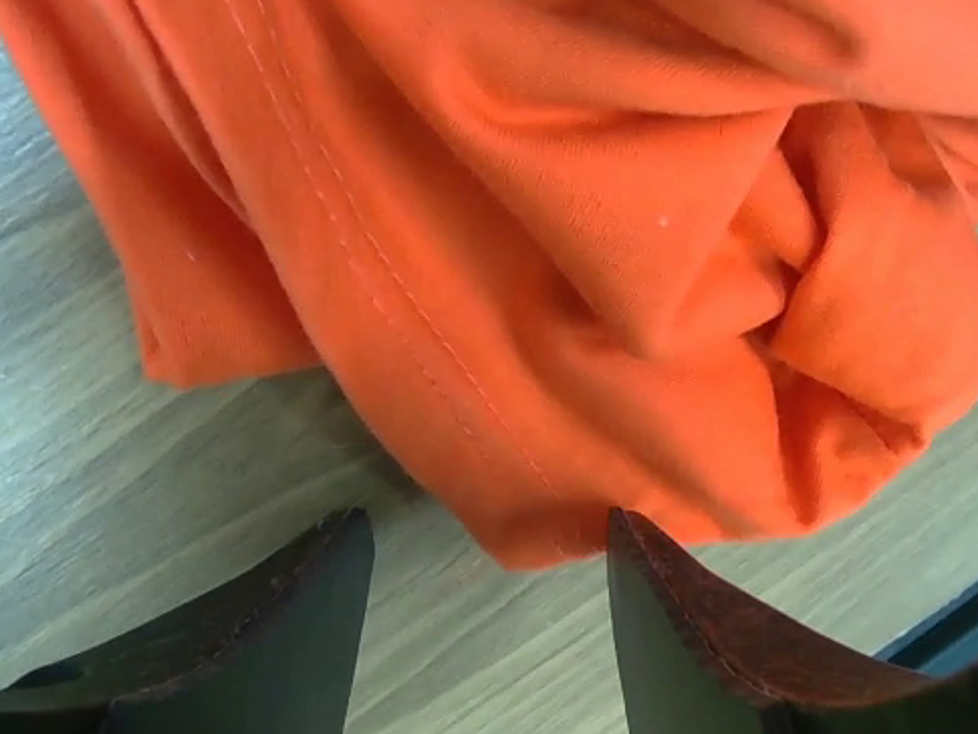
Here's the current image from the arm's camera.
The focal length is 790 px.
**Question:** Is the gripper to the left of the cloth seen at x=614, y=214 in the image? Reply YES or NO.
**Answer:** YES

